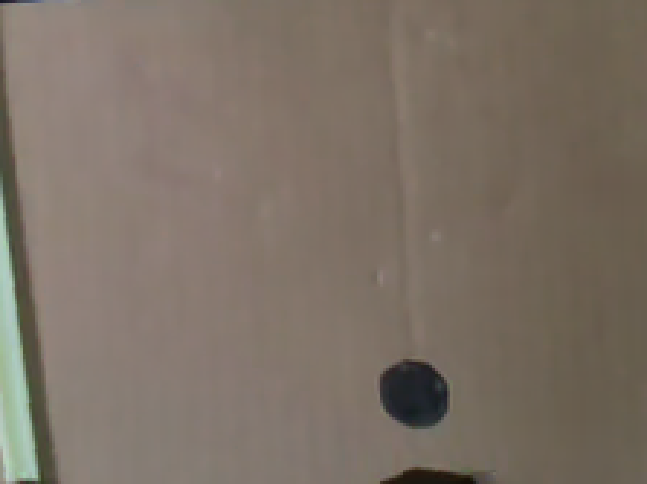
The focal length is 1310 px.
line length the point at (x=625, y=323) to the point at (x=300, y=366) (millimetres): 105
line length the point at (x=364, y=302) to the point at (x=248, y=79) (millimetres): 81
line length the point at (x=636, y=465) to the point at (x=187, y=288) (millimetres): 153
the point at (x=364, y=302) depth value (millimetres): 424
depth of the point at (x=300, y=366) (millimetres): 424
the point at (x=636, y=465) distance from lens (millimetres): 431
